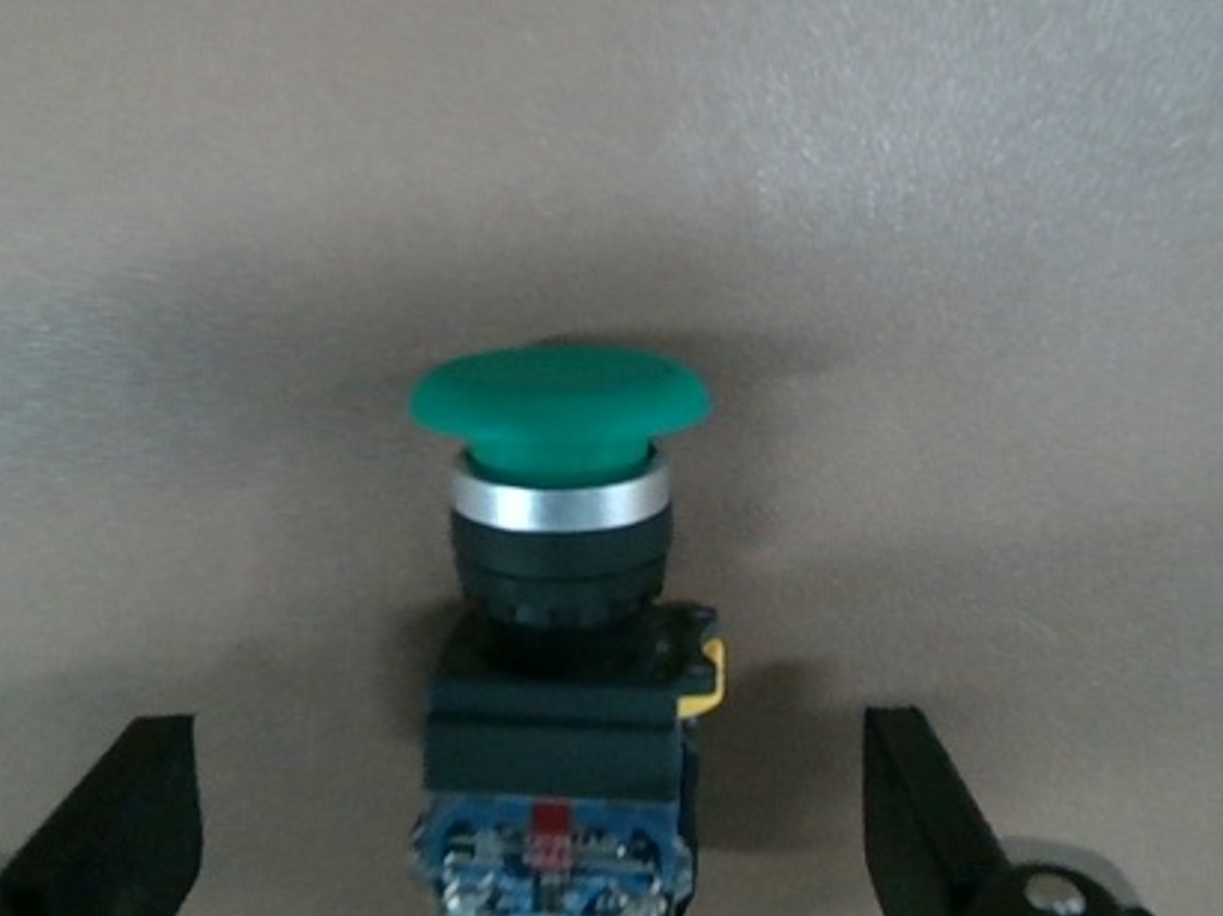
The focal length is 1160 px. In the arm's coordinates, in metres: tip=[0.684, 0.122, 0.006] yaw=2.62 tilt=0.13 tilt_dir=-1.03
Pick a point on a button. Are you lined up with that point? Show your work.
Button: pixel (547, 640)
Where the gripper would land: (530, 735)
Offset right in the picture: about 0.005 m
Offset up in the picture: about 0.019 m
Picture right, in the arm's axes = (cos(yaw), sin(yaw)) = (cos(2.62), sin(2.62)) = (-0.867, 0.498)
Picture up, in the arm's axes = (-sin(yaw), cos(yaw)) = (-0.498, -0.867)
Move = offset right * picture right + offset up * picture up = 0.005 * (-0.867, 0.498) + 0.019 * (-0.498, -0.867) = (-0.014, -0.014) m
Goal = tip + move = (0.684, 0.122) + (-0.014, -0.014) = (0.670, 0.108) m
Distance to move = sqrt((-0.014)^2 + (-0.014)^2) = 0.01980 m
Lined up (within 0.02 m)? 0.01980 < 0.02, so yes
